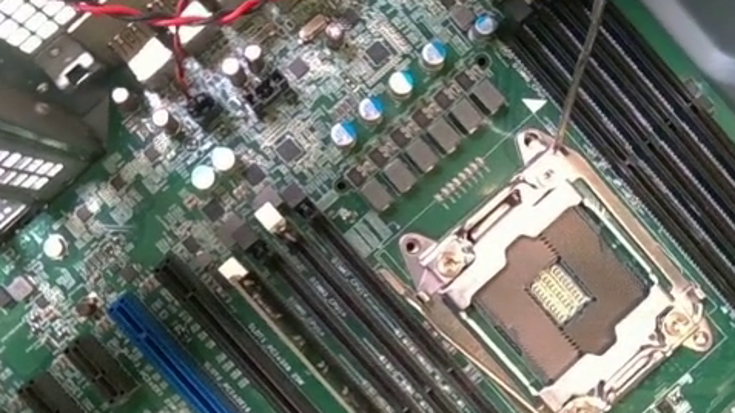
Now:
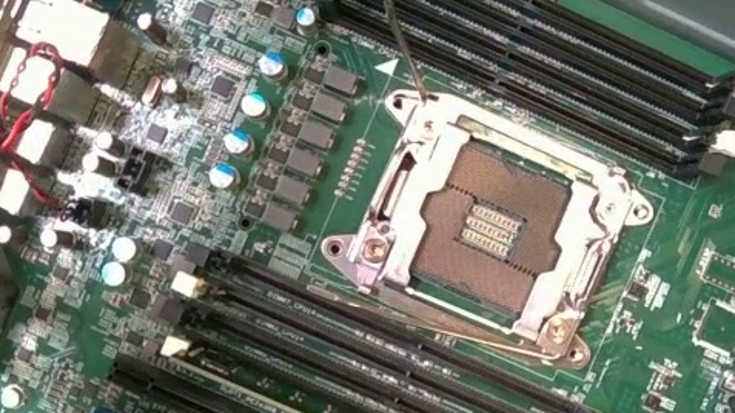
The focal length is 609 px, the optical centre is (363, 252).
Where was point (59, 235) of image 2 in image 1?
[169, 118]
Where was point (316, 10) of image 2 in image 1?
[496, 23]
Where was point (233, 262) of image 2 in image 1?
[317, 216]
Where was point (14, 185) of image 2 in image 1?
[152, 55]
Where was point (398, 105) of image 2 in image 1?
[527, 143]
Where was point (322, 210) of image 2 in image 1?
[417, 206]
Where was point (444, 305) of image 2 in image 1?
[487, 342]
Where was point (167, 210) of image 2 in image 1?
[275, 141]
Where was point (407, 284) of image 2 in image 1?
[464, 308]
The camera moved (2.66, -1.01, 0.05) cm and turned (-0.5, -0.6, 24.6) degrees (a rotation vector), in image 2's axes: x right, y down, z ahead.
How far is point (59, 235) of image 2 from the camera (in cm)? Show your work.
Same point in image 1: (169, 118)
Lens distortion: small
Corrected for the turn = (169, 118) rotated by (0.5, 0.6, -24.6) degrees = (136, 205)
Shift in x = 136 - 59 = 77 px
Pixels from centre = 136 - 363 = -227 px
Depth = (focal length × move right - pixels from centre × move ahead) / shift = (609 × 2.66 - (-227) × 0.05) / 77 = (1619.94 - (-11.35)) / 77 = 1631.29 / 77 = 21.2 cm
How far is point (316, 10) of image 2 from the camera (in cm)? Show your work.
Same point in image 1: (496, 23)
Lens distortion: small
Corrected for the turn = (496, 23) rotated by (0.5, 0.6, -24.6) degrees = (394, -19)
Shift in x = 394 - 316 = 78 px
Pixels from centre = 394 - 363 = 31 px
Depth = (focal length × move right - pixels from centre × move ahead) / shift = (609 × 2.66 - 31 × 0.05) / 78 = (1619.94 - 1.55) / 78 = 1618.39 / 78 = 20.7 cm
